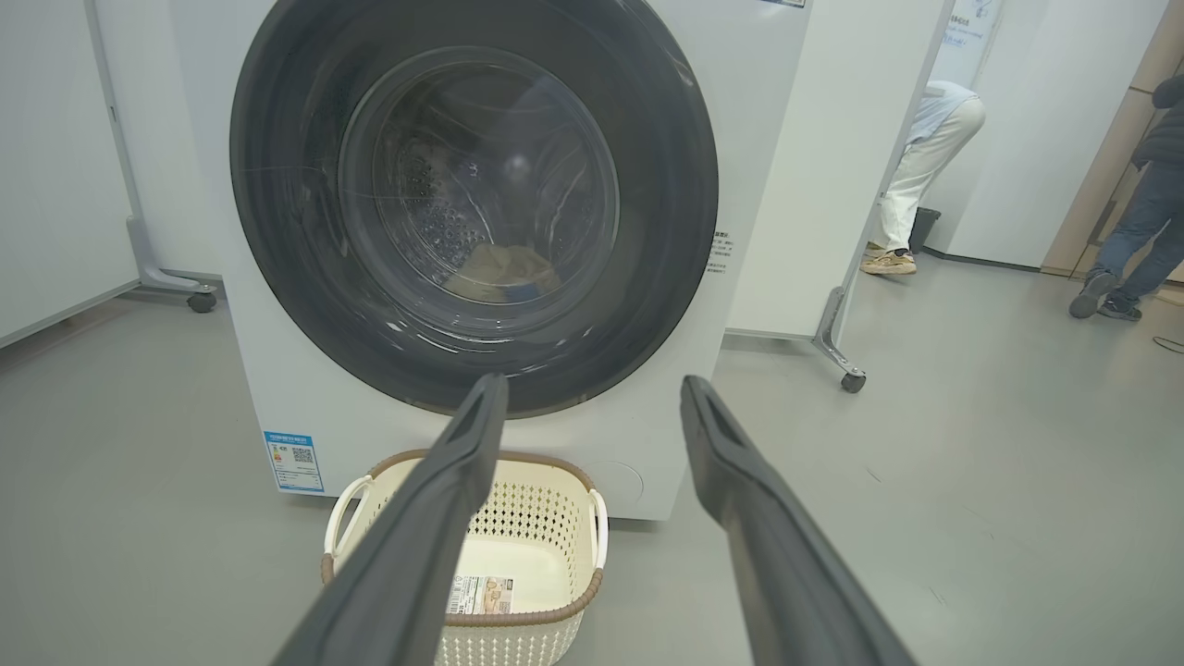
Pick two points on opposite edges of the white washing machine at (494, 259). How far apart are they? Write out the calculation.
Real span ≈ 55.5 cm
Edges: (223, 259), (741, 259)
Span in pixels = 741 − 223 = 518 px
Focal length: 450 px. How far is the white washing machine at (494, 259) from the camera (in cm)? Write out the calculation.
Depth = focal length × real span / span in pixels = 450 × 55.5 / 518 = 48.2 cm
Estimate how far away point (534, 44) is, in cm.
39.0
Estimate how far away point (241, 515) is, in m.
0.606
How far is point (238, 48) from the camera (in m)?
0.384
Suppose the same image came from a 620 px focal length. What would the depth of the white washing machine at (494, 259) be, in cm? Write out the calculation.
Depth = focal length × real span / span in pixels = 620 × 55.5 / 518 = 66.4 cm
